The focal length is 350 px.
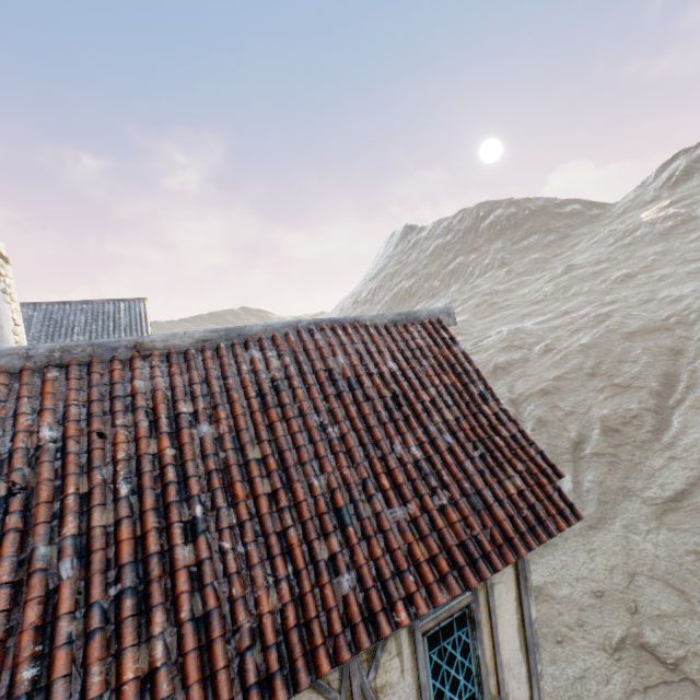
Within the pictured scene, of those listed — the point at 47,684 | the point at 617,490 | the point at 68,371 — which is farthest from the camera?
the point at 617,490

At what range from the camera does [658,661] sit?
13.3m

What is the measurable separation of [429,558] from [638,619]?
59.7 ft

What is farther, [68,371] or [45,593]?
[68,371]

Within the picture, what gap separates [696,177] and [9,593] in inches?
4077

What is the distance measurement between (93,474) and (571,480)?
2585 centimetres

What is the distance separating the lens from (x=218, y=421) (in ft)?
13.4

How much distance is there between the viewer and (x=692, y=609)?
568 inches

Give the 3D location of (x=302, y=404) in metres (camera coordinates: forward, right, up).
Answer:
(4.55, -0.62, -0.70)

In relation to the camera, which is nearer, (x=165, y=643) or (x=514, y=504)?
(x=165, y=643)

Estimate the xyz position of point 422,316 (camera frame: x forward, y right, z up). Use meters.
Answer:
(6.63, 1.38, 0.63)

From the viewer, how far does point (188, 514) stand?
3.41 m

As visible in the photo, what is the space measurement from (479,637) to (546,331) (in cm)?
4377

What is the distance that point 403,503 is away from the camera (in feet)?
13.4

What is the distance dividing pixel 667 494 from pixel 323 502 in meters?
24.1

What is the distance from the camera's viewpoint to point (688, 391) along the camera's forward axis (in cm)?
2456

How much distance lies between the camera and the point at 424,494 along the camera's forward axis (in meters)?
4.19

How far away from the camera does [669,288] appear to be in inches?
1549

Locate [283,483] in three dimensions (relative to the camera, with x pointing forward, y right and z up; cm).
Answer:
(386, -73, -148)

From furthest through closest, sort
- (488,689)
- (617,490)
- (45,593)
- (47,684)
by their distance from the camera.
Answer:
(617,490) → (488,689) → (45,593) → (47,684)

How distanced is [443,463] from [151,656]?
3.48 meters

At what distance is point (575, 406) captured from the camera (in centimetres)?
2781

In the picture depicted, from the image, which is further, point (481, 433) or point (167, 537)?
point (481, 433)
